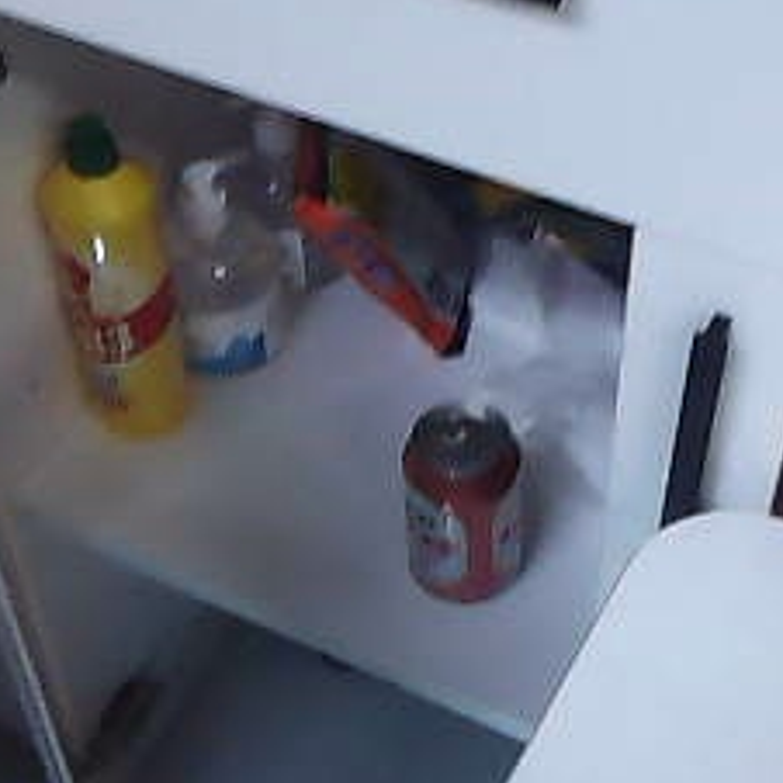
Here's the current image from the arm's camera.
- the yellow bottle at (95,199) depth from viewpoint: 88 centimeters.
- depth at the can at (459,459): 88 centimeters.
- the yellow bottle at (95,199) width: 6 centimeters.
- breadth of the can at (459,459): 6 centimeters.
